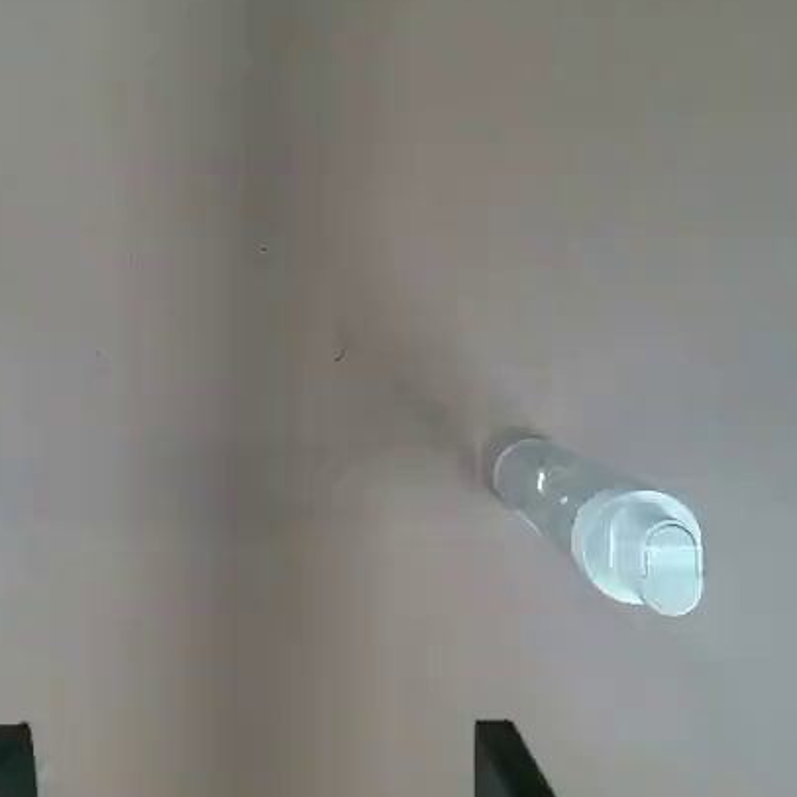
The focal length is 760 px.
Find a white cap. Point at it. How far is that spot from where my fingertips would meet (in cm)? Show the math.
Where the fingertips would meet: at (261, 727), depth ≈ 15.6 cm
White cap: at (635, 536), depth ≈ 36.8 cm
Forward = object depth - fingertip depth = 36.8 - 15.6 = 21.2 cm
Right of the fingertips ≈ 17.0 cm
Down from the fingertips ≈ -1.8 cm
Distance = sqrt(forward^2 + right^2 + down^2) = sqrt(21.2^2 + 17.0^2 + (-1.8)^2) = 27.2 cm
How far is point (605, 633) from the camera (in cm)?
62.0
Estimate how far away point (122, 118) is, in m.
0.573
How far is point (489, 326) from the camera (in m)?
0.586
